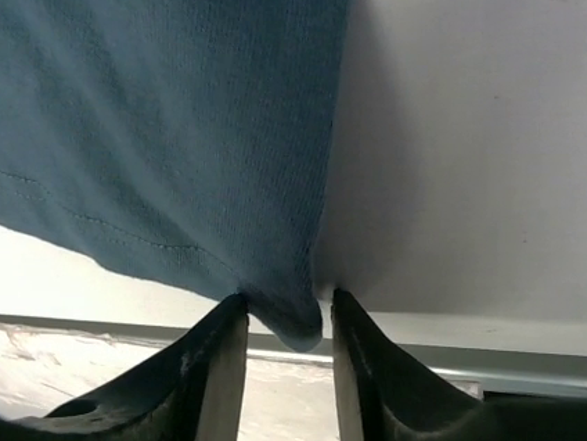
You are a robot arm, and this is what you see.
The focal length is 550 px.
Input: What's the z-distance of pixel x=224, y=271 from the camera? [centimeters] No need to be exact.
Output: 15 centimeters
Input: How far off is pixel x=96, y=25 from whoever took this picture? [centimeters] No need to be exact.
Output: 10 centimeters
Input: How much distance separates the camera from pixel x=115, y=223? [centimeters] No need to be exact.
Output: 15 centimeters
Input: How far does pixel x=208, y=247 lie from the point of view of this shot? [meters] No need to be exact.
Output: 0.14 meters
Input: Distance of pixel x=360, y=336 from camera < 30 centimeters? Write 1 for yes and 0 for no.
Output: 1
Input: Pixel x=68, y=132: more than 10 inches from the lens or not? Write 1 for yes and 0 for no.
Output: 0
